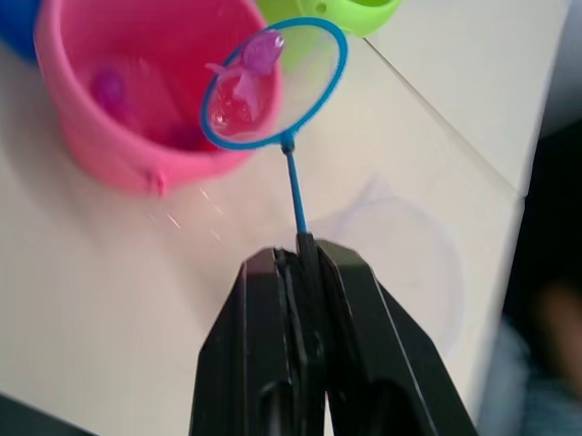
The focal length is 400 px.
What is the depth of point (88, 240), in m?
0.232
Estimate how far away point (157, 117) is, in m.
0.254
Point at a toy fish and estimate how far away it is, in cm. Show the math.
Pixel: (261, 51)
Edges: (233, 89), (283, 43)
Size in the image = sqrt((283 - 233)^2 + (89 - 43)^2) = 68 px
Actual size ≈ 3.1 cm
Depth = focal length * actual size / size in the image = 400 * 3.1 / 68 = 18.2 cm
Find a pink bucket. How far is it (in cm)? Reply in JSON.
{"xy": [161, 84], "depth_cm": 25.1}
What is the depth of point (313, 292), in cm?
7.2
